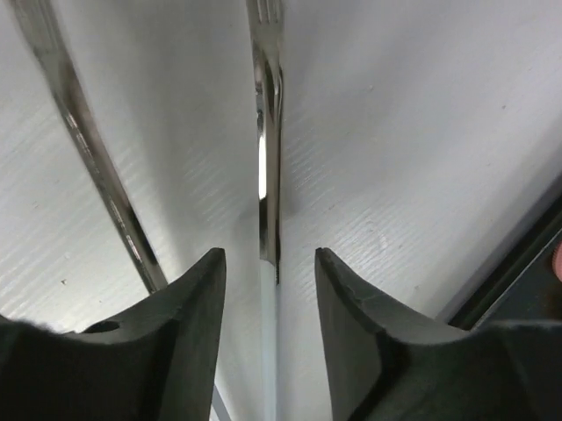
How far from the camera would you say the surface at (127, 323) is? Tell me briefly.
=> 3.0 inches or so.
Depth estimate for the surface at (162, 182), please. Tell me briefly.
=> Somewhere near 6.0 inches.
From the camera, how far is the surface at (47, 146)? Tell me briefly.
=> About 5.6 inches.
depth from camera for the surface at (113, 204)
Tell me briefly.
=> The surface at (113, 204) sits about 6.1 inches away.
